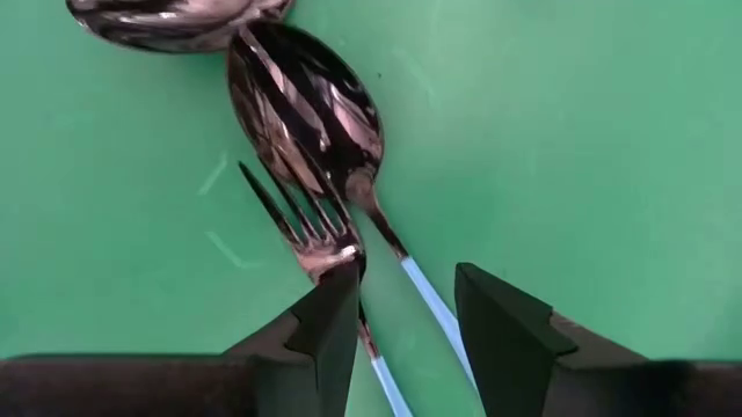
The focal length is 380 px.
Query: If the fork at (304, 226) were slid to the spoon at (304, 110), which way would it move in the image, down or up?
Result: Up
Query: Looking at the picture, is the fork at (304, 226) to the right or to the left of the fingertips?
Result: Left
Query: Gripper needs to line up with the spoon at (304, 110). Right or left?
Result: Left
